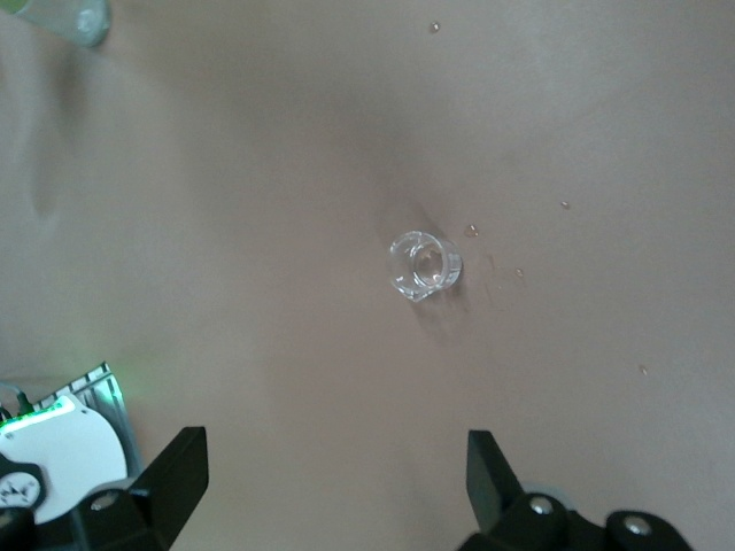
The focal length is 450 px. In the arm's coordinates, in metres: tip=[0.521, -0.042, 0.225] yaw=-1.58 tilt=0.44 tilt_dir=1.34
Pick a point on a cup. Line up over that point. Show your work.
Cup: pixel (425, 263)
Spot straight below the gripper: (470, 342)
Gap right in the picture ≈ -0.039 m
Gap up in the picture ≈ 0.067 m
Picture right, in the arm's axes = (cos(yaw), sin(yaw)) = (cos(-1.58), sin(-1.58)) = (-0.009, -1.000)
Picture up, in the arm's axes = (-sin(yaw), cos(yaw)) = (1.000, -0.009)
Move = gap right × picture right + gap up × picture up = -0.039 × (-0.009, -1.000) + 0.067 × (1.000, -0.009) = (0.067, 0.038) m
Target = tip + move = (0.521, -0.042) + (0.067, 0.038) = (0.588, -0.004) m
Length of the move = √(0.067² + 0.038²) = 0.077 m
Lined up already (within 0.02 m)? 0.077 ≥ 0.02, so no
